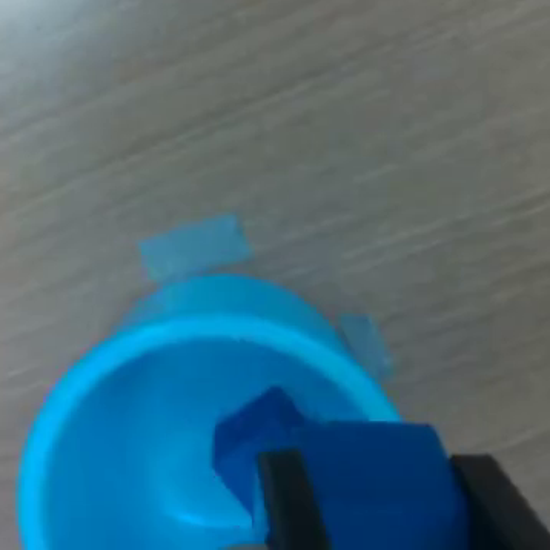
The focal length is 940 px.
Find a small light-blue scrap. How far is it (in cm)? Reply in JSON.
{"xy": [202, 246], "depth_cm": 29.6}
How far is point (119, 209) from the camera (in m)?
0.296
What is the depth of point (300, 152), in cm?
29.0
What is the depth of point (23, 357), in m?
0.306
